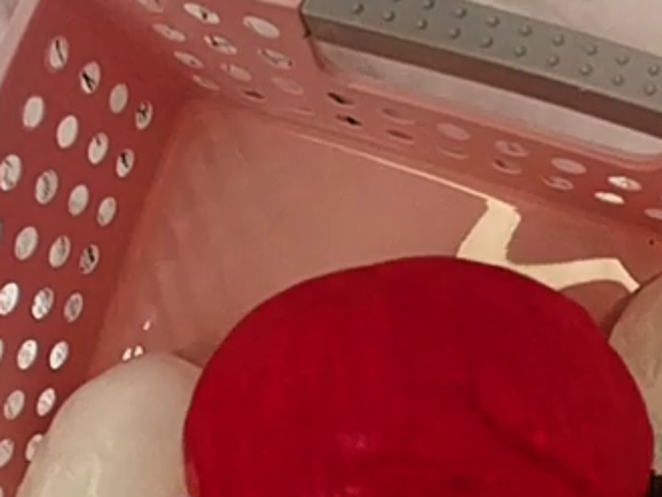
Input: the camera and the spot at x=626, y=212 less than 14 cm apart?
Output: no
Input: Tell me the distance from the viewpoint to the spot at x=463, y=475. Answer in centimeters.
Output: 7.5
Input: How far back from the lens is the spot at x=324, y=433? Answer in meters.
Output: 0.079
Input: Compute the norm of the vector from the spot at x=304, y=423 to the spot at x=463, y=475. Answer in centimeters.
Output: 1.9
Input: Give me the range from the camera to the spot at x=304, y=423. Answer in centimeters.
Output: 8.1
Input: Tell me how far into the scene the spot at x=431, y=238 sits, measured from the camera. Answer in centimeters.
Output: 19.9
